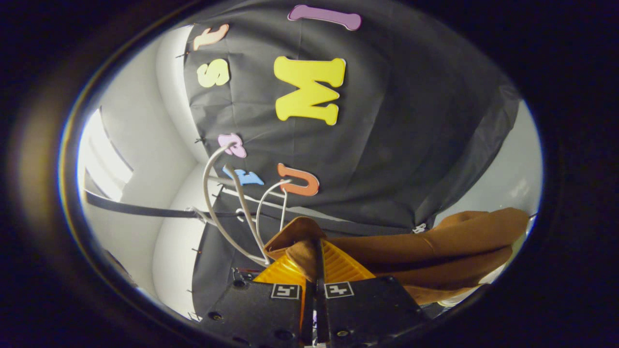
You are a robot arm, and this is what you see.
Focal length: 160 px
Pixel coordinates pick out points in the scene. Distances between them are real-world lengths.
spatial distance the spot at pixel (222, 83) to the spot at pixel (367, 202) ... 1.145 m
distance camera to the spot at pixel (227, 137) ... 0.809 m
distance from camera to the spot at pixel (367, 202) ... 0.913 m
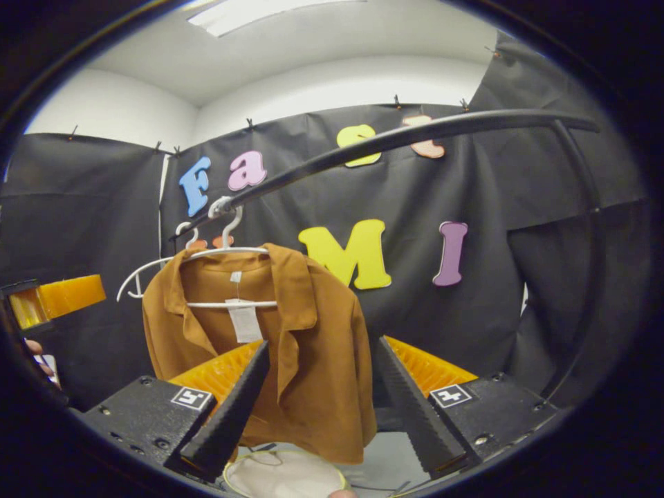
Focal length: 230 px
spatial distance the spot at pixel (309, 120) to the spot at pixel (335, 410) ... 1.209 m
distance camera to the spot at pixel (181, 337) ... 0.272 m
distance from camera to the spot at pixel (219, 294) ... 0.311 m
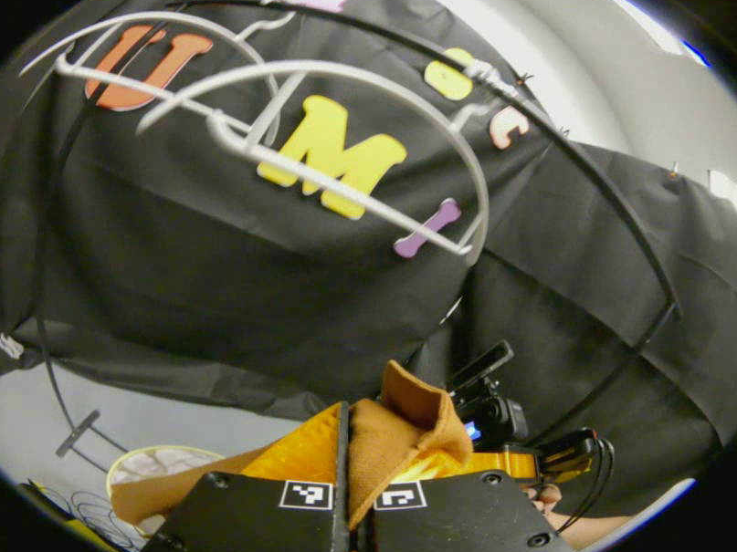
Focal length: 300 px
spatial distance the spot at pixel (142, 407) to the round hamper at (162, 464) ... 0.586 m
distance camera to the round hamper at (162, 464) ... 0.380 m
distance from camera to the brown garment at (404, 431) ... 0.101 m
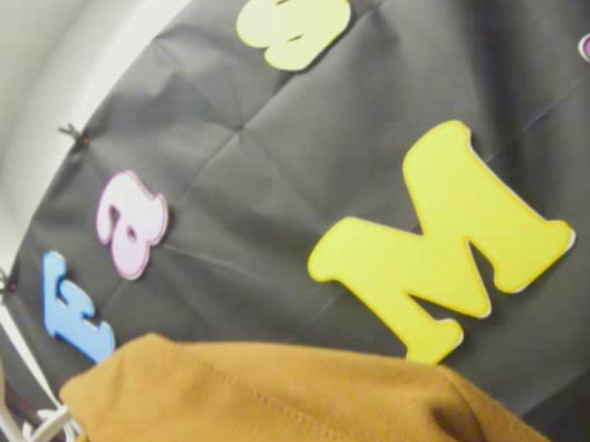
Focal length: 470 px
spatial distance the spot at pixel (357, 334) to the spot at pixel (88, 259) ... 0.603 m
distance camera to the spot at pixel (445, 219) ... 0.645 m
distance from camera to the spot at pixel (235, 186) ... 0.789 m
